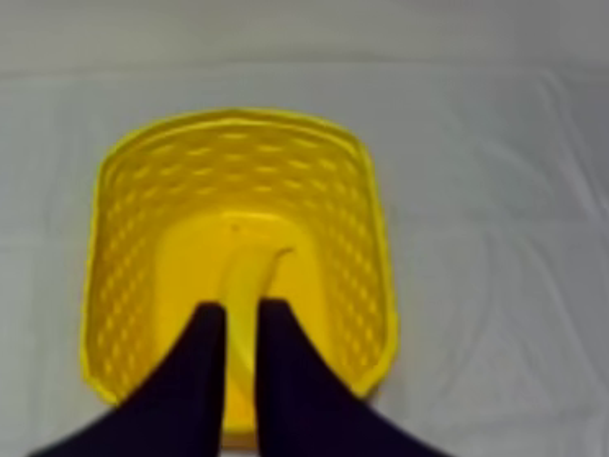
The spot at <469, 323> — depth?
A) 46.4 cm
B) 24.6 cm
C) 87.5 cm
A
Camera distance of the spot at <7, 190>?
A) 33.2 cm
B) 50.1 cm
B
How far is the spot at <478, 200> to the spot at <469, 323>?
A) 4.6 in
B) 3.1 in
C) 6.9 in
A
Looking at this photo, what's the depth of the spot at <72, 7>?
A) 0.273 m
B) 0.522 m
B
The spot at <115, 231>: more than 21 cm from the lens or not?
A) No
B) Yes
B
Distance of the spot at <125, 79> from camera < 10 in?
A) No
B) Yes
A
